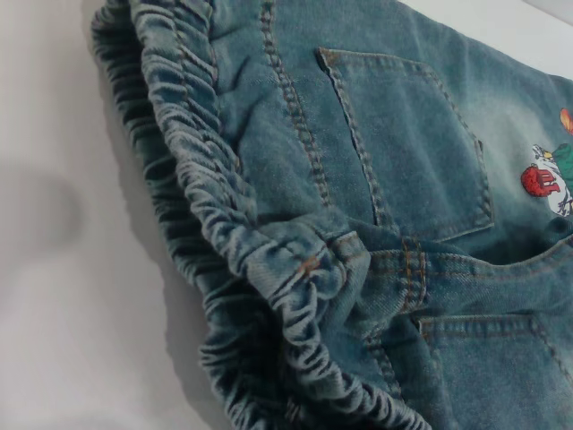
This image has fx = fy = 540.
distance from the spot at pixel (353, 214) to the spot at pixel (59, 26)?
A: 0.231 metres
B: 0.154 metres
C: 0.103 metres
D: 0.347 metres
B
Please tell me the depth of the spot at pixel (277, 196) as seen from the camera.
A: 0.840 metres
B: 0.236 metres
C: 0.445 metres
B
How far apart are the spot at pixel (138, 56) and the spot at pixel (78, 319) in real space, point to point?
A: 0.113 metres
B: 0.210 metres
A
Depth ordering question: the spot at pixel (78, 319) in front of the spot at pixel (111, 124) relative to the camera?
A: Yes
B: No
A
